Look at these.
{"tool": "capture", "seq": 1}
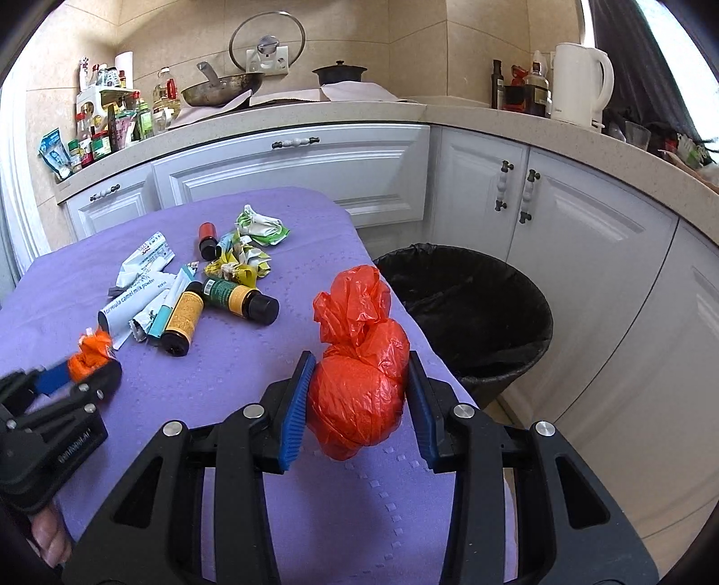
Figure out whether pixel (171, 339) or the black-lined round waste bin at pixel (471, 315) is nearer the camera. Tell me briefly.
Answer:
Should be pixel (171, 339).
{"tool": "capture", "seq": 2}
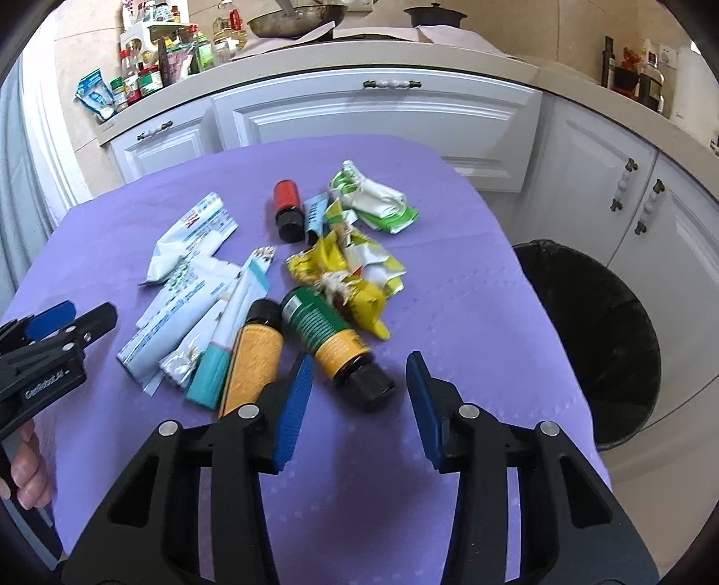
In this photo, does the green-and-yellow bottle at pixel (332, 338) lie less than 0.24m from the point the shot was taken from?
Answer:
Yes.
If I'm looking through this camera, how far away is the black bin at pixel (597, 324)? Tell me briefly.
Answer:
Roughly 0.288m from the viewpoint.
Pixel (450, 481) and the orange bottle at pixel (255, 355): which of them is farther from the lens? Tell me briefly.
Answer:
The orange bottle at pixel (255, 355) is farther.
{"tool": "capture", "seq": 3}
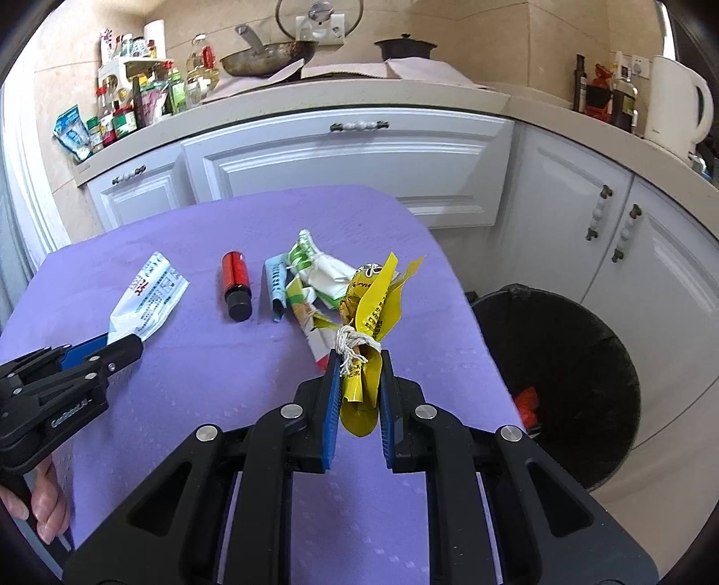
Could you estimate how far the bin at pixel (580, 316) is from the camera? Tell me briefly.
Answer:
Somewhere near 0.290m.
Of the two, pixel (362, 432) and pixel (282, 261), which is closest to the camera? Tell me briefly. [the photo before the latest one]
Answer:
The nearer one is pixel (362, 432).
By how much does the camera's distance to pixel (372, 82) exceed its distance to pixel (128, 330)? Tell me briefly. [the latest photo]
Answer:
About 0.321m.
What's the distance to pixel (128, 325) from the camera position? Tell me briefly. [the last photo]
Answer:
Its depth is about 0.143m.
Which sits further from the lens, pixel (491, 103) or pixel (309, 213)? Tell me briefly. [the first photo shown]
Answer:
It's pixel (491, 103).
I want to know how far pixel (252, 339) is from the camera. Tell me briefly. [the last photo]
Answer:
About 0.187m.
